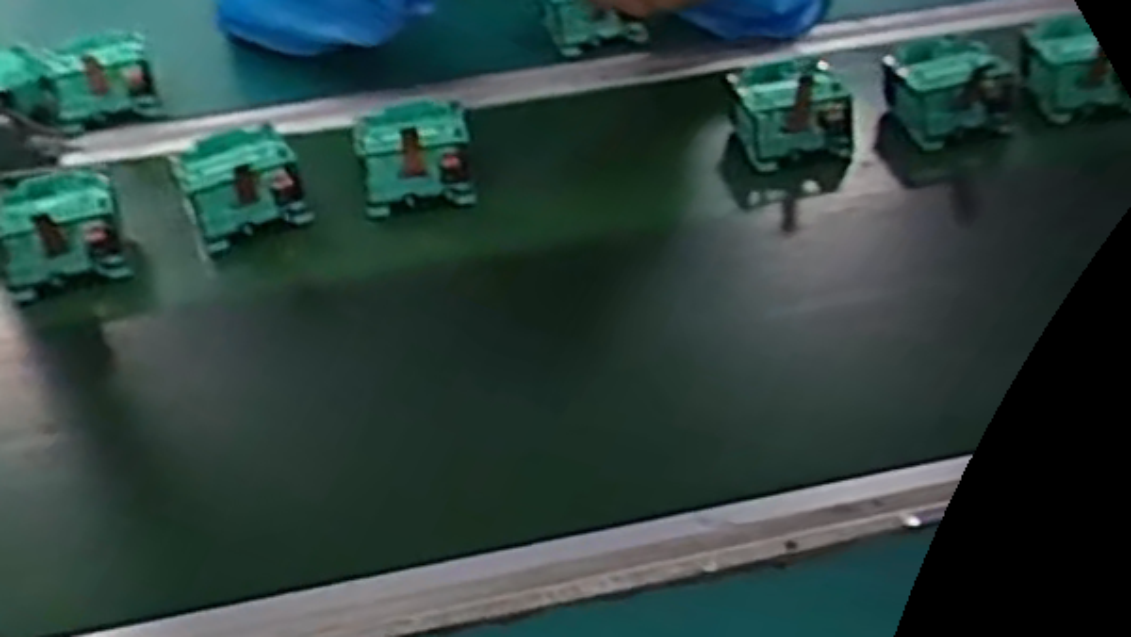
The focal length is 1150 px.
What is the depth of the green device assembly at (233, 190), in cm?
77.1
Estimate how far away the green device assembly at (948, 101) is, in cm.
81.2
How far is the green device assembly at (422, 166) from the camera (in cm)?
78.3
